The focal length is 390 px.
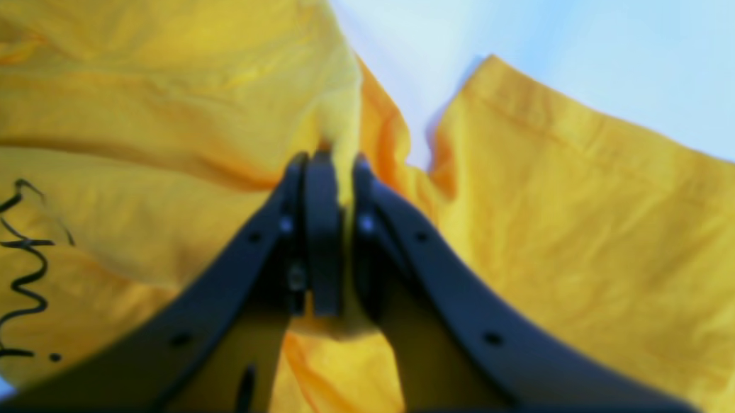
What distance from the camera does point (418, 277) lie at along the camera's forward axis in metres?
0.072

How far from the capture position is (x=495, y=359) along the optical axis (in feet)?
0.180

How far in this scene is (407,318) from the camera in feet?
0.258

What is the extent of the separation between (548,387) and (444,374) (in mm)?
19

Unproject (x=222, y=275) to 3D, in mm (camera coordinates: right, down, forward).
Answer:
(-27, 13, 71)

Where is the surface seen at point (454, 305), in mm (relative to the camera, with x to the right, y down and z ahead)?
(14, 16, 65)

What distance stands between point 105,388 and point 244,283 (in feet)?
0.087

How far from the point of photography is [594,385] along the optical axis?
5.2 centimetres

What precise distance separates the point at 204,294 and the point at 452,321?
0.042 m

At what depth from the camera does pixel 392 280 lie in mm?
84

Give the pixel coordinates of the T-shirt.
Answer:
(133, 87)

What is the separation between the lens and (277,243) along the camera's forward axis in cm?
8.3

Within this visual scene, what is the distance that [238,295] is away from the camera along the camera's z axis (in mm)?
66

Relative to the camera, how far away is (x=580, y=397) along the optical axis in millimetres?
50
